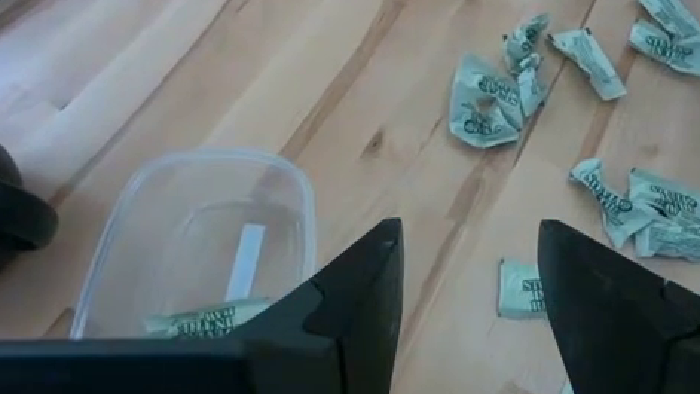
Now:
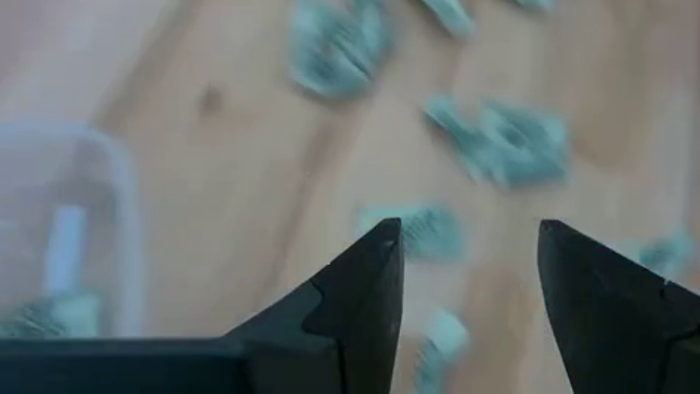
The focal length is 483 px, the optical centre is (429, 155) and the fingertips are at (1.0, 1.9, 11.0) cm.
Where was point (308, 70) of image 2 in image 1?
[464, 124]
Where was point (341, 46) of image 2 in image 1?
[497, 104]
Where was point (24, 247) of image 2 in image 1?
[216, 257]
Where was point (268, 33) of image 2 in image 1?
[430, 87]
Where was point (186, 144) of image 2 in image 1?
[353, 182]
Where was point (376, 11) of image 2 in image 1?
[532, 73]
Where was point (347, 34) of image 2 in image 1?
[503, 93]
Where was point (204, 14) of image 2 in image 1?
[377, 66]
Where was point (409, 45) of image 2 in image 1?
[560, 107]
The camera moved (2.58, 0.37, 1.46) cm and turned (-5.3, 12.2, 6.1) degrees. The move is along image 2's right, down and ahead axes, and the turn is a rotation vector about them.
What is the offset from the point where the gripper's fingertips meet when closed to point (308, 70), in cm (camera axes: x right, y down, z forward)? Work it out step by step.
In image 1: (464, 124)
Lens distortion: small
With the camera's turn undone = (464, 124) rotated by (5.3, -12.2, -6.1) degrees = (355, 80)
Disparity in x = 355 − 308 = 47 px
Pixels from centre = 355 − 429 = -74 px
Depth = (focal length × move right − pixels from centre × move ahead) ÷ disparity = (483 × 2.58 − (-74) × 1.46) ÷ 47 = (1246.14 − (-108.04)) ÷ 47 = 1354.18 ÷ 47 = 28.8 cm
Right of the camera = (x − centre x) × depth ÷ focal length = (308 − 429) × 28.8 ÷ 483 = -7.2 cm
Down from the camera = (y − centre y) × depth ÷ focal length = (70 − 155) × 28.8 ÷ 483 = -5.1 cm
From the fingertips = (right, down, depth) − fingertips = (-7.2, -5.1, 28.8) − (1.0, 1.9, 11.0) = (-8.2, -7.0, 17.8) cm
Is that point where the fingertips would close? no
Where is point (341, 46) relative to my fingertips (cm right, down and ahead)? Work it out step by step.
In image 1: (497, 104)
Lens distortion: small
With the camera's turn undone = (497, 104) rotated by (5.3, -12.2, -6.1) degrees = (386, 57)
Disparity in x = 386 − 341 = 45 px
Pixels from centre = 386 − 429 = -43 px
Depth = (focal length × move right − pixels from centre × move ahead) ÷ disparity = (483 × 2.58 − (-43) × 1.46) ÷ 45 = (1246.14 − (-62.78)) ÷ 45 = 1308.92 ÷ 45 = 29.1 cm
Right of the camera = (x − centre x) × depth ÷ focal length = (341 − 429) × 29.1 ÷ 483 = -5.3 cm
Down from the camera = (y − centre y) × depth ÷ focal length = (46 − 155) × 29.1 ÷ 483 = -6.6 cm
From the fingertips = (right, down, depth) − fingertips = (-5.3, -6.6, 29.1) − (1.0, 1.9, 11.0) = (-6.3, -8.5, 18.1) cm
Is that point where the fingertips would close? no
